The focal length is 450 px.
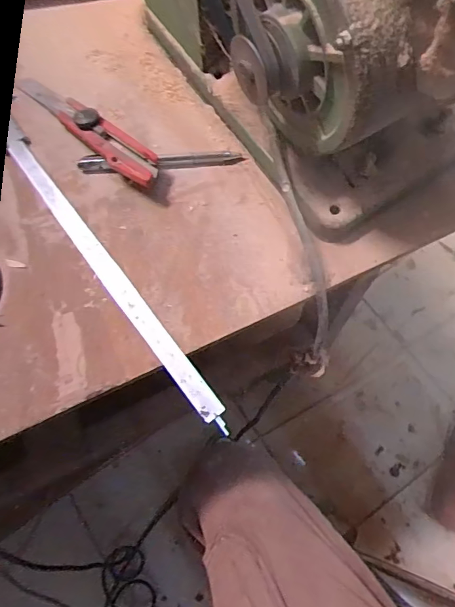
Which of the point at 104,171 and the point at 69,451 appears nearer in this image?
the point at 104,171

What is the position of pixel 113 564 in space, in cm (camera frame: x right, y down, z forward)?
(-22.3, 50.9, 88.8)

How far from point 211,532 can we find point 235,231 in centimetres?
32.9

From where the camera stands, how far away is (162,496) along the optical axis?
3.130ft

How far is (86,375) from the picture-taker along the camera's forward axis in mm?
335

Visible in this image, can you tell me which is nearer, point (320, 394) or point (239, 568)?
point (239, 568)

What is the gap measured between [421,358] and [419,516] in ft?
1.126

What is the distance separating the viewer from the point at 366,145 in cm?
35.8

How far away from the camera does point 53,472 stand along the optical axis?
33.11 inches

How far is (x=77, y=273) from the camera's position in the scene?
1.128 feet

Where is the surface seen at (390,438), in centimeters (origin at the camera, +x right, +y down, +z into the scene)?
(36.0, 29.9, 100.4)

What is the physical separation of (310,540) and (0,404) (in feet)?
1.120

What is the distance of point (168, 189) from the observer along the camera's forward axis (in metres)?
0.390

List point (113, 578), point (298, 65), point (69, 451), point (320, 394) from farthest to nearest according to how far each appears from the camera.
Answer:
point (320, 394) → point (113, 578) → point (69, 451) → point (298, 65)

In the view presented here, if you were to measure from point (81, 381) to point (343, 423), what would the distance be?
78.3 centimetres

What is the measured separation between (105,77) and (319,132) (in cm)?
23.6

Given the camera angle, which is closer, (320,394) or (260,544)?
(260,544)

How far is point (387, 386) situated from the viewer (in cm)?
105.3

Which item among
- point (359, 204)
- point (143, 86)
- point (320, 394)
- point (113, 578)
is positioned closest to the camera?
point (359, 204)

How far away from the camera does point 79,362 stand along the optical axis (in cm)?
33.7

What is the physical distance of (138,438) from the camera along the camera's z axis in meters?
0.986

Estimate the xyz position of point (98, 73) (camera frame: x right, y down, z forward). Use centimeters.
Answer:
(-12.4, -22.0, 43.4)

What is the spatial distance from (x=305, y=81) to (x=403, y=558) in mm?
978
